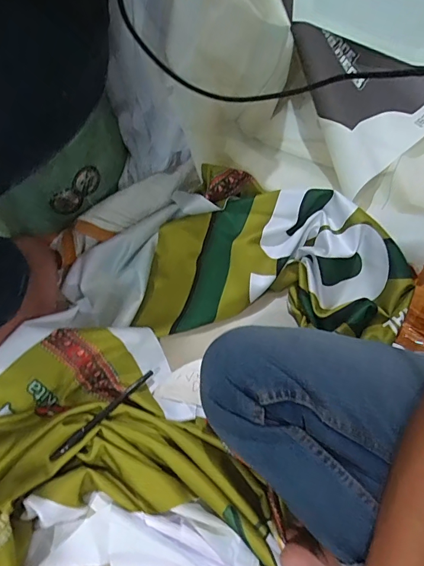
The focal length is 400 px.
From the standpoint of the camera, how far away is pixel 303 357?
14.64 inches

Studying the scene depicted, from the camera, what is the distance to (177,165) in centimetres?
61.9

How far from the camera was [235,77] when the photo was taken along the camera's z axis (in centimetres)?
50.2

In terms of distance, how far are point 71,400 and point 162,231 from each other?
0.26 meters

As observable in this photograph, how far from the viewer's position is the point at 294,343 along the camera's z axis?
0.39 metres

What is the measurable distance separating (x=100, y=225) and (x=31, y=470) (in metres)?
0.31

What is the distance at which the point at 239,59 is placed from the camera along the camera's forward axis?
0.48 metres

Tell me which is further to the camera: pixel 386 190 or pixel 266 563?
pixel 386 190

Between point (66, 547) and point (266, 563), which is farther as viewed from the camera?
point (66, 547)

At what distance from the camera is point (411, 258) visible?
1.655 ft

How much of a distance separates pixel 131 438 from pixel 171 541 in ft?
0.39

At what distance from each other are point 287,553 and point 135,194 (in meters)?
0.47

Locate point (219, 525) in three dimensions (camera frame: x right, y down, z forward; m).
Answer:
(0.008, 0.266, 0.425)

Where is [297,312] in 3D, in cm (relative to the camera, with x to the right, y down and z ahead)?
(12.0, 4.2, 54.9)

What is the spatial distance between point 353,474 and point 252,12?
18.66 inches

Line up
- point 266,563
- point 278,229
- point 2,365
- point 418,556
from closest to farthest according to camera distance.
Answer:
1. point 418,556
2. point 266,563
3. point 2,365
4. point 278,229

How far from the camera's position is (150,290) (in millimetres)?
576

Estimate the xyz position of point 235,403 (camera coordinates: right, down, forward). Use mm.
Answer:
(22, 111, 360)

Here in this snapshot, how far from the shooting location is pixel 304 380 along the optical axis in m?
0.35

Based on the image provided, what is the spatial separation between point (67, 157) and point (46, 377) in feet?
0.91

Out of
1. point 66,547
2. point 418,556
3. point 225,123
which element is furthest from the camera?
point 225,123

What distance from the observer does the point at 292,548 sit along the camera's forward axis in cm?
39.3
